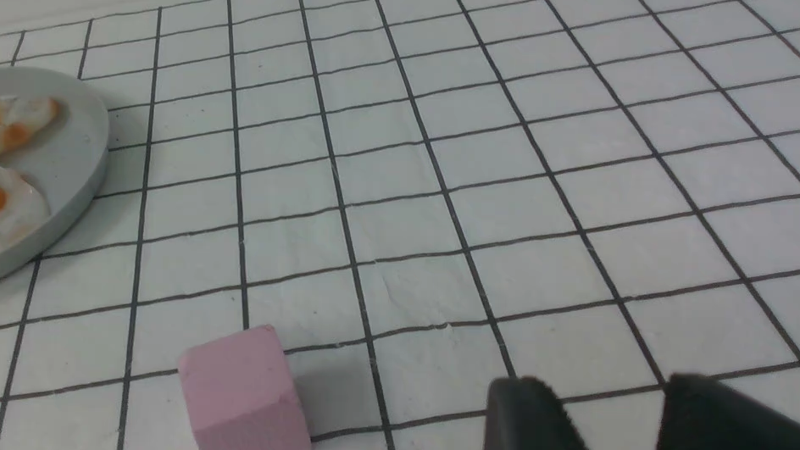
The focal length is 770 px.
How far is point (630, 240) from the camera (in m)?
0.31
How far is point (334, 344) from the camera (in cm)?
29.8
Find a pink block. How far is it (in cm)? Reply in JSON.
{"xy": [249, 427], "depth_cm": 24.4}
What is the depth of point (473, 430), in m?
0.26
